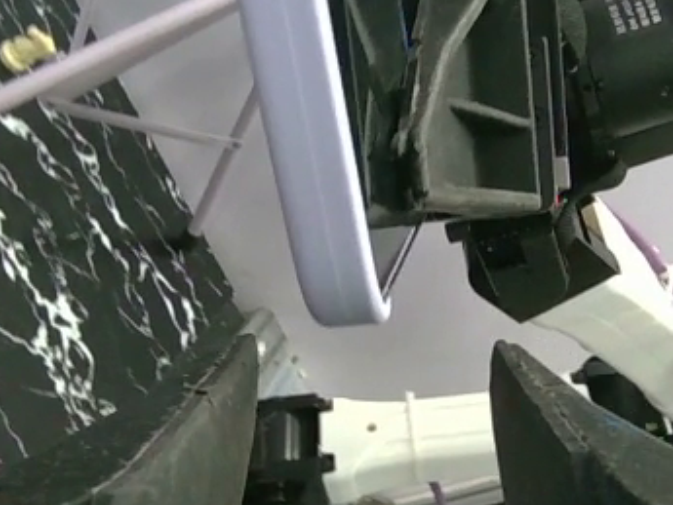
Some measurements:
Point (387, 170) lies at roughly 0.157m from the camera.
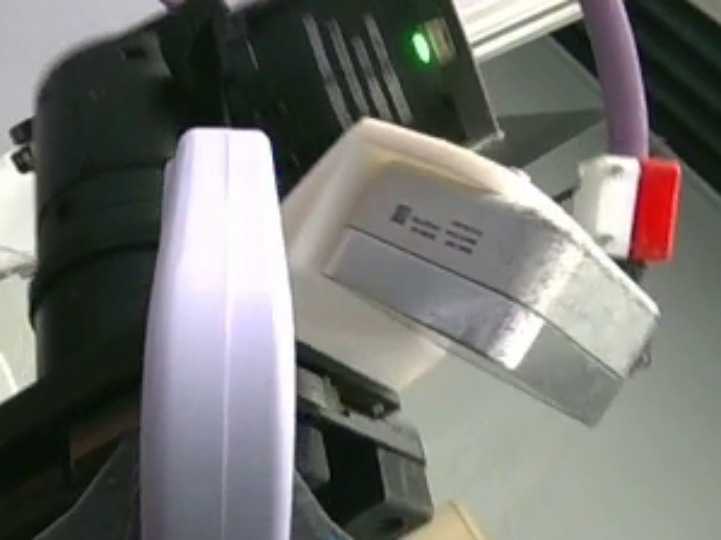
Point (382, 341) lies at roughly 0.183m from the camera.
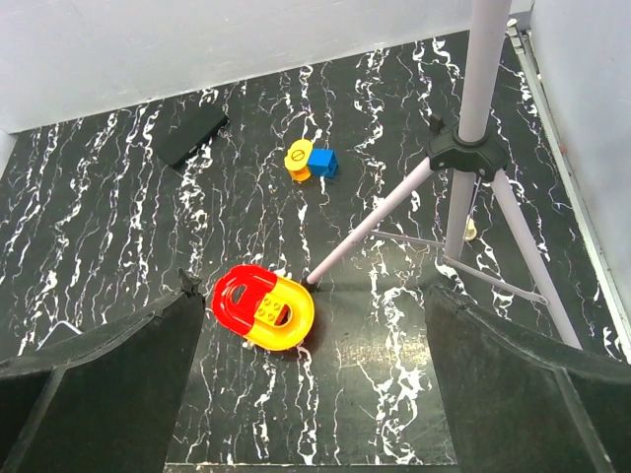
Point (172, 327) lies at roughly 0.117m from the camera.
